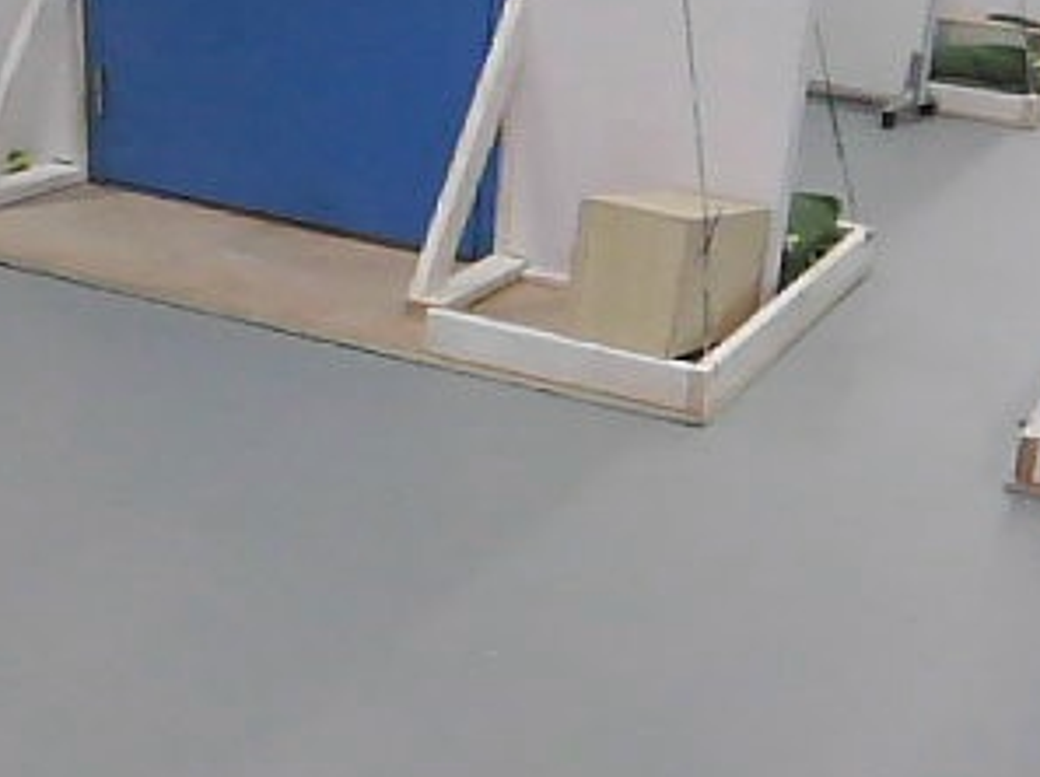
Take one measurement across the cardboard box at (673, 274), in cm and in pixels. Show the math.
Actual span ≈ 26.6 cm
Opposite edges: (663, 359), (683, 199)
Apparent span = √((683 - 663)² + (359 - 199)²) = 161 px
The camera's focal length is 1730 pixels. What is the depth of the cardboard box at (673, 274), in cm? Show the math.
Distance from the camera = focal length · actual span / apparent span = 1730 · 26.6 / 161 = 285.8 cm
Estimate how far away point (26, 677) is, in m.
1.981
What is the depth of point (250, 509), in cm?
243.4
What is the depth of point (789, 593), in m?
2.348
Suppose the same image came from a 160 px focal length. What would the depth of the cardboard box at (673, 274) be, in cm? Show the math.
Distance from the camera = focal length · actual span / apparent span = 160 · 26.6 / 161 = 26.4 cm
